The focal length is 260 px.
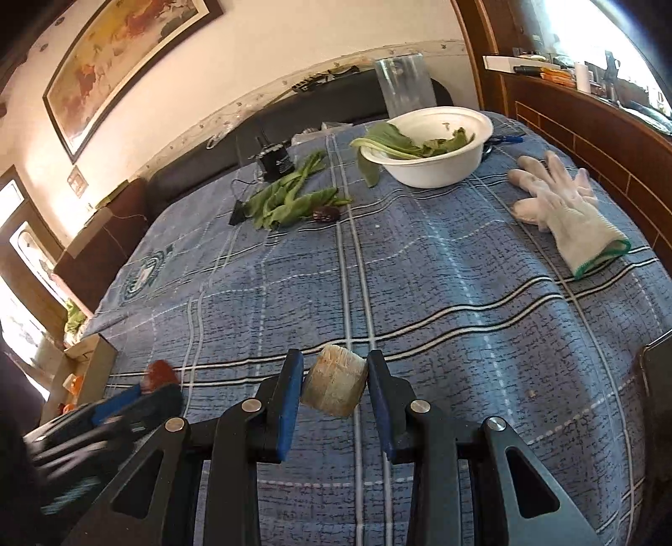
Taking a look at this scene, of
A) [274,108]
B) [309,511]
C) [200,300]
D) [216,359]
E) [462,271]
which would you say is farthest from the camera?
[274,108]

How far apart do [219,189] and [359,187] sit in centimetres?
38.8

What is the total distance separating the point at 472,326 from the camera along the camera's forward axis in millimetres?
136

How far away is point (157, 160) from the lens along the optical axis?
1.358 m

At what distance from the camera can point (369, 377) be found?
10.6cm

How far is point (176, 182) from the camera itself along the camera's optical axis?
1.265m

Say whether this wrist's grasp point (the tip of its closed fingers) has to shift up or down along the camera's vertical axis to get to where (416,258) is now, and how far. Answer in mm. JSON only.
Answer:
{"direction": "up", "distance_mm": 60}

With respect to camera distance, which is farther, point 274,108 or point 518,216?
point 274,108

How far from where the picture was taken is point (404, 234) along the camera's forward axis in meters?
0.208

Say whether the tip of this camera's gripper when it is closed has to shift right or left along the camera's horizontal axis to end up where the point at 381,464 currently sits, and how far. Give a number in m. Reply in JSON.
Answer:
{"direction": "right", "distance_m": 0.024}

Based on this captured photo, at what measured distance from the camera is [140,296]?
0.336 m

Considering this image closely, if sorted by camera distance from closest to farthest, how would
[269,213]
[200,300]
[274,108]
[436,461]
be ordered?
[436,461] → [200,300] → [269,213] → [274,108]

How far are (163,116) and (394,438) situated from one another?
195.5 cm

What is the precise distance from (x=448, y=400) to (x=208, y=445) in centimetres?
11.3

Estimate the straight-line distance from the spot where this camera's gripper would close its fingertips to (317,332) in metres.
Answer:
0.049

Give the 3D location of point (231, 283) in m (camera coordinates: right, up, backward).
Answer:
(-0.099, 0.006, -0.240)

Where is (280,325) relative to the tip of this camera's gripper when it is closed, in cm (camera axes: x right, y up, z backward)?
(-4.0, 1.0, -6.2)

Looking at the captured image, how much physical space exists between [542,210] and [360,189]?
20.3 centimetres

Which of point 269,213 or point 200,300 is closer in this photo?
point 200,300

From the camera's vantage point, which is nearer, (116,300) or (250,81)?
(116,300)

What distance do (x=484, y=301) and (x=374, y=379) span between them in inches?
3.74

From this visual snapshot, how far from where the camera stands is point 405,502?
8.9 centimetres

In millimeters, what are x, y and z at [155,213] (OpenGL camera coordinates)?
(-1199, 516, -1401)

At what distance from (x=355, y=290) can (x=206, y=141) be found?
4.877 ft

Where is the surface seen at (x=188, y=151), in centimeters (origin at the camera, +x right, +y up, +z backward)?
(-88.0, 84.8, -124.1)

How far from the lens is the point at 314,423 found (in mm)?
135

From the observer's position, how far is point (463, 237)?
0.598ft
